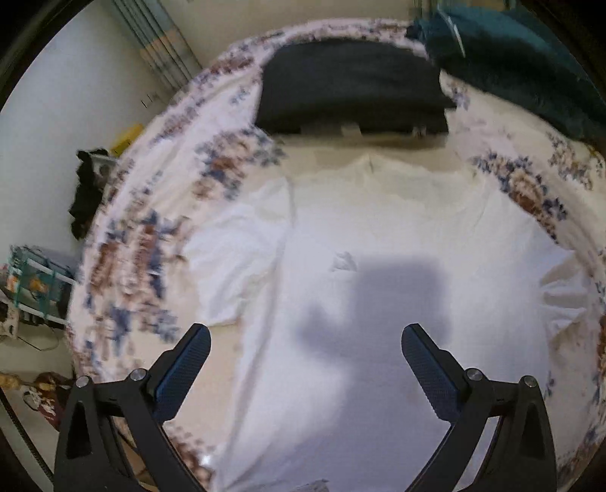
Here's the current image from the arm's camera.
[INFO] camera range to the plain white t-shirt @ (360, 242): 29.1 centimetres
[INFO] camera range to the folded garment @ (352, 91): 25.8 centimetres
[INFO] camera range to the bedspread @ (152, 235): 37.9 centimetres
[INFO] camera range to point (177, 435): 23.1 centimetres
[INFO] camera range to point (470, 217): 27.3 centimetres
